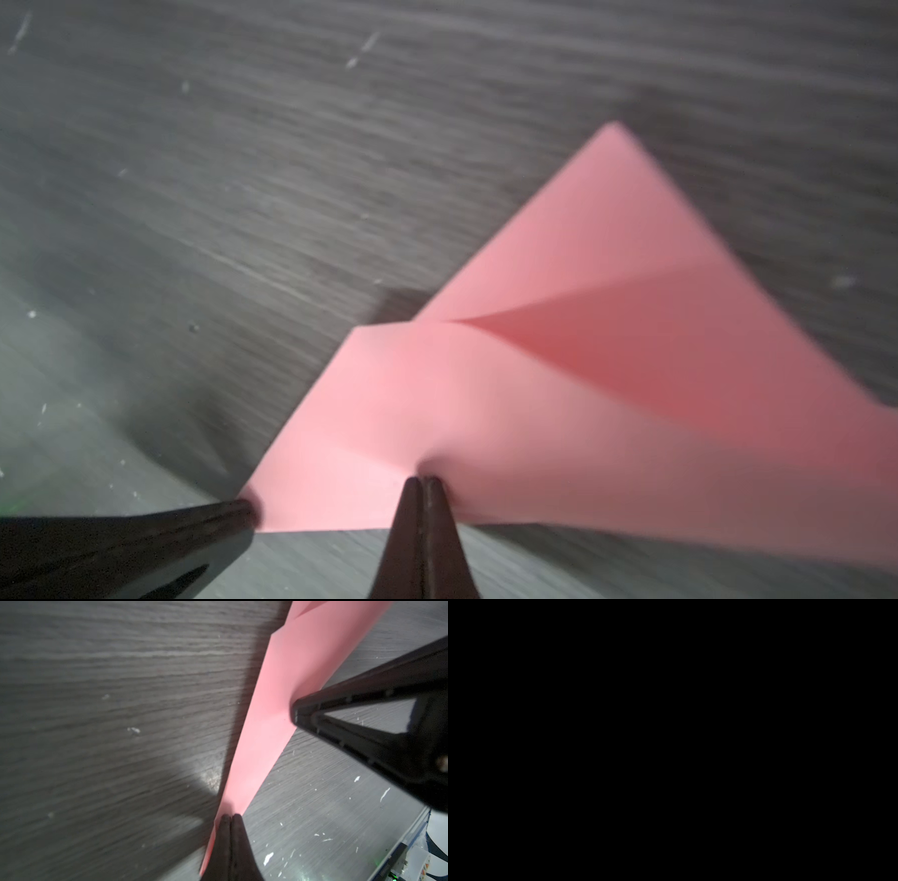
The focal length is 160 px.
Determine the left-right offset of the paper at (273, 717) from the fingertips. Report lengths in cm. 2.9 right
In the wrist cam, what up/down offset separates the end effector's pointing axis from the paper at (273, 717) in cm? 5.3 up
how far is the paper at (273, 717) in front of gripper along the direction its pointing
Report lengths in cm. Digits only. 3.1
